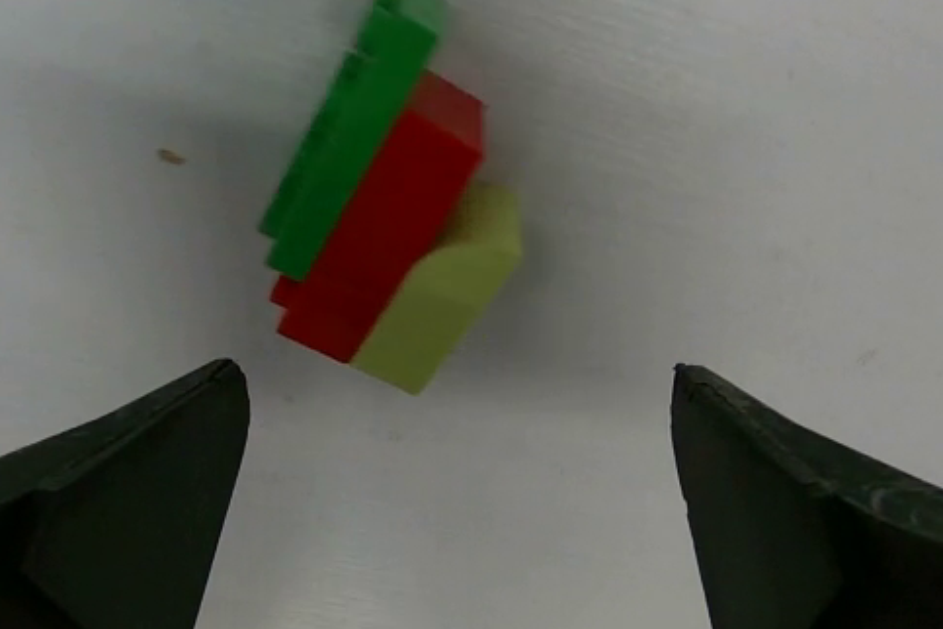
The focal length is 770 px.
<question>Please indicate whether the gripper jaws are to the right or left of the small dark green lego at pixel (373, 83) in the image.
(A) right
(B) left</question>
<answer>A</answer>
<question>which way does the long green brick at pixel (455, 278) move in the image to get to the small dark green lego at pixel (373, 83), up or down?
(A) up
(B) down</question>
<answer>A</answer>
